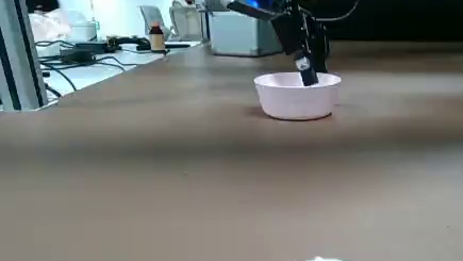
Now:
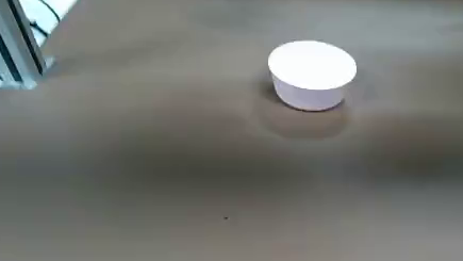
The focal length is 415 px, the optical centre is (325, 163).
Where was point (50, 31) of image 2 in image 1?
[64, 94]
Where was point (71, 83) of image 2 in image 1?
[68, 113]
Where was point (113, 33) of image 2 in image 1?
[121, 93]
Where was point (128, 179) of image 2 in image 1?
[92, 154]
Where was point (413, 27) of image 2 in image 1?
[406, 84]
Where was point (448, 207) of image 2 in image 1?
[446, 165]
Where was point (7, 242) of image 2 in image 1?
out of view
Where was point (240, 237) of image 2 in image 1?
[198, 183]
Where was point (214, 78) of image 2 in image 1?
[205, 108]
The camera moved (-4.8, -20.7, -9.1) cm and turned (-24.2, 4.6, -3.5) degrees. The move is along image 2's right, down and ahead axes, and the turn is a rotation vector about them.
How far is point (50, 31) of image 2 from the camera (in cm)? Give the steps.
Same point in image 1: (64, 94)
Lens distortion: small
With the camera's turn undone = (64, 94) rotated by (24.2, -4.6, 3.5) degrees = (-34, -149)
Disparity in y = -149 - 31 = -180 px
Pixels from centre = -149 - 163 = -312 px
Depth = (focal length · move down - pixels from centre · move ahead) / disparity = (415 · (-20.7) - (-312) · (-9.1)) / (-180) = (-8590.5 - 2839.2) / (-180) = -11429.7 / (-180) = 63.5 cm
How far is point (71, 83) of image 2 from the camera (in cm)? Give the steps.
Same point in image 1: (68, 113)
Lens distortion: small
With the camera's turn undone = (68, 113) rotated by (24.2, -4.6, 3.5) degrees = (-22, -120)
Disparity in y = -120 - 83 = -203 px
Pixels from centre = -120 - 163 = -283 px
Depth = (focal length · move down - pixels from centre · move ahead) / disparity = (415 · (-20.7) - (-283) · (-9.1)) / (-203) = (-8590.5 - 2575.3) / (-203) = -11165.8 / (-203) = 55.0 cm
